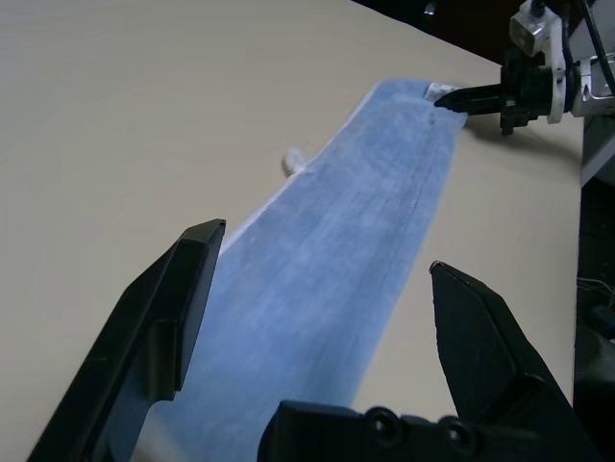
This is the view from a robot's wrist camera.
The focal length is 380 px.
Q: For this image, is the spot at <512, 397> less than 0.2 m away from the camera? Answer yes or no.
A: Yes
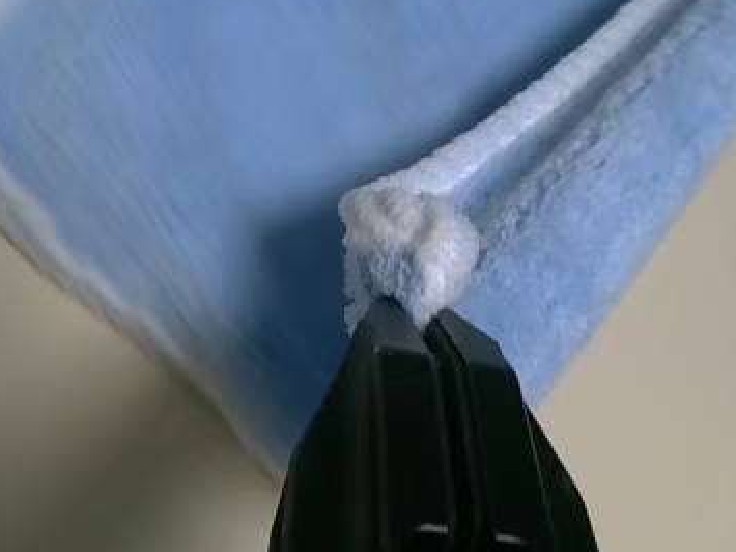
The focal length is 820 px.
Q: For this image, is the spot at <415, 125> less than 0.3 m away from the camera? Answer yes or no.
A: Yes
